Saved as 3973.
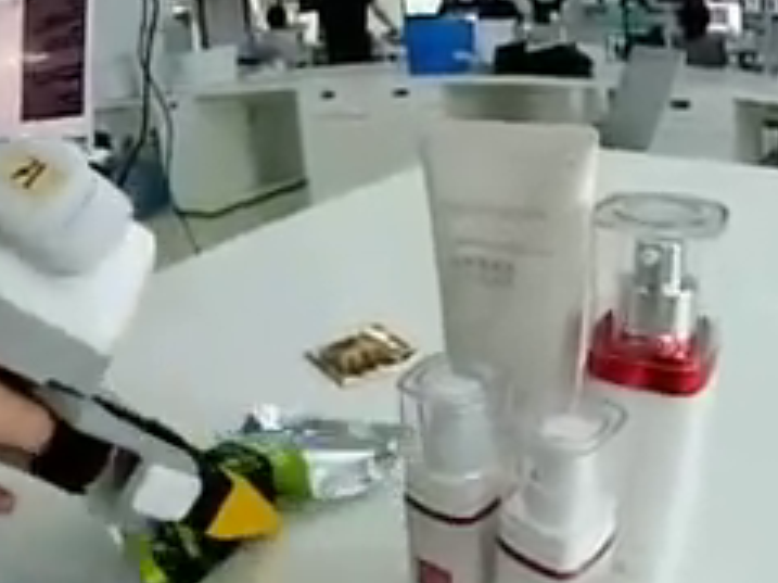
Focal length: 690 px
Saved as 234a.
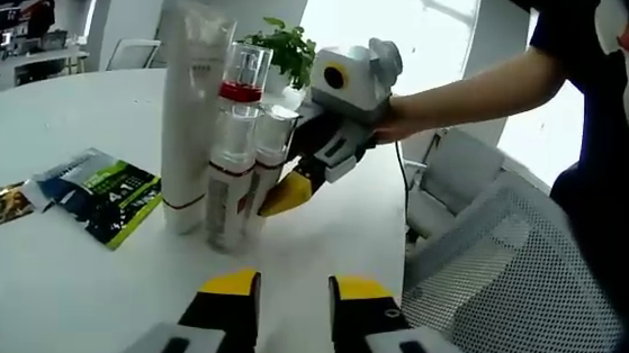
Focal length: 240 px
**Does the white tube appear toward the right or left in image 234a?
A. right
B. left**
B

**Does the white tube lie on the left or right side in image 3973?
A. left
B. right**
B

